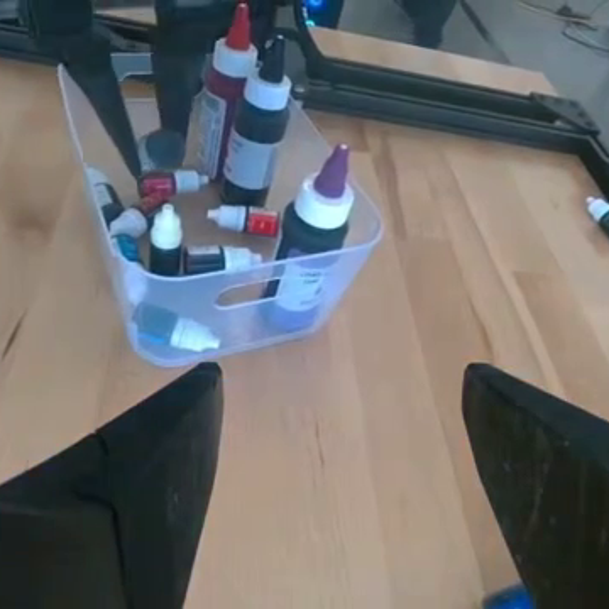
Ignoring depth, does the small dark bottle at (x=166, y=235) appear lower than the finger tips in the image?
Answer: No.
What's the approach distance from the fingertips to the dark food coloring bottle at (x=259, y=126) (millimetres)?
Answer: 253 millimetres along the approach axis.
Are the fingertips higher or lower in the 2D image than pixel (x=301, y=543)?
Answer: In the 2D image, the fingertips appear higher than pixel (x=301, y=543).
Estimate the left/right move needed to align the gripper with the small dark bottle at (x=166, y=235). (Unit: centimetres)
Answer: 8.7 centimetres left to line up with the small dark bottle at (x=166, y=235).
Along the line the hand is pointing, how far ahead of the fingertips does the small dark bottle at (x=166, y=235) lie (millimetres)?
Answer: Estimated 212 millimetres.
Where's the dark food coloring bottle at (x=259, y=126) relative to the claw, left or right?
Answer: Left, as far as I can tell.
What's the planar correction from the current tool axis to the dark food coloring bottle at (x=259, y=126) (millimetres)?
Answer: In the gripper frame, pointing the fingers straight at the dark food coloring bottle at (x=259, y=126) calls for a shift of 35 millimetres left and 41 millimetres up.
